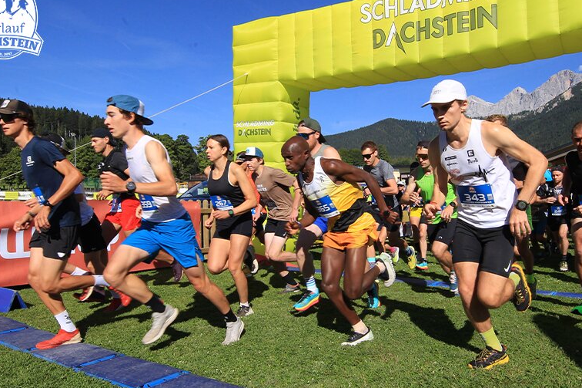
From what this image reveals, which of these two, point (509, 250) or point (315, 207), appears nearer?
point (509, 250)

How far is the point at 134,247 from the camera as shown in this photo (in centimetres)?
384

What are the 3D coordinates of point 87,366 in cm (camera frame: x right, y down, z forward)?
(-161, 137, 338)

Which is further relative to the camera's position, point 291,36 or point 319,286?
point 291,36

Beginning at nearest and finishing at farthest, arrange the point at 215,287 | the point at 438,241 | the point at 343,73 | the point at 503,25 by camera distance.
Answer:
1. the point at 215,287
2. the point at 438,241
3. the point at 503,25
4. the point at 343,73

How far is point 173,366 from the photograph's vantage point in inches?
135

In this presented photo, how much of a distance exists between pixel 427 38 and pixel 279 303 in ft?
19.2

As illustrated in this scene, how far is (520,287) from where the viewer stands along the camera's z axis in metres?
3.50

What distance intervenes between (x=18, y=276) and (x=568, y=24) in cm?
1001

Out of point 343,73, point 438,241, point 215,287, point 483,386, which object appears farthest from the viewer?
point 343,73

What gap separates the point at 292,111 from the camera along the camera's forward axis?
1002 centimetres

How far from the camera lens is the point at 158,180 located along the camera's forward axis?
373 cm

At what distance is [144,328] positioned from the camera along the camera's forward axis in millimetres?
4630

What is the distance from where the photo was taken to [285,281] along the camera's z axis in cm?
695

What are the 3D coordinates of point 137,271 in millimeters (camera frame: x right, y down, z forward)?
(-2950, 1502, 8195)

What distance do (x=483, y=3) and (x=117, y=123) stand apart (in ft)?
22.7

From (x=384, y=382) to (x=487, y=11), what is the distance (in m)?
7.15

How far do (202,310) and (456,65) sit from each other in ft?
21.5

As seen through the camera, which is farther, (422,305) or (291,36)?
(291,36)

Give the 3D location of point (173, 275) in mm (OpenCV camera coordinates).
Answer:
(-2086, 1458, 7557)

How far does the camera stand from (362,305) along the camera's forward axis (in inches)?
208

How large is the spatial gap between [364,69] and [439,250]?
5139mm

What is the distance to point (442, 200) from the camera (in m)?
3.78
